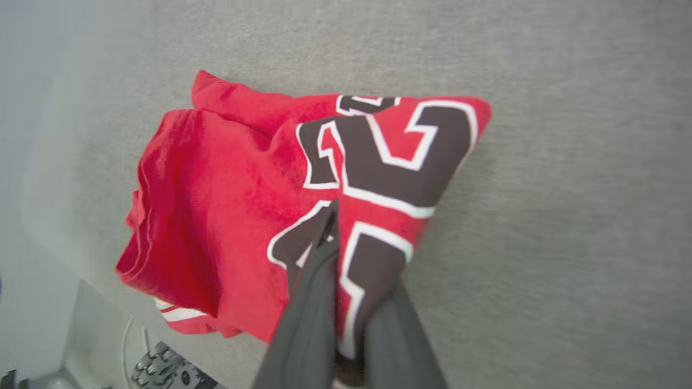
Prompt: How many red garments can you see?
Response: One

Prompt: Where along the depth axis is the spot at column 226, row 189, counting from the camera? Answer in metres.
Response: about 0.165 meters

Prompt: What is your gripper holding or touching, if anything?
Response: Red fabric with dark, white-edged markings

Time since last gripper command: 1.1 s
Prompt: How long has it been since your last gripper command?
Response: 1.1 s

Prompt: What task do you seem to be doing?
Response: Handling or folding a garment

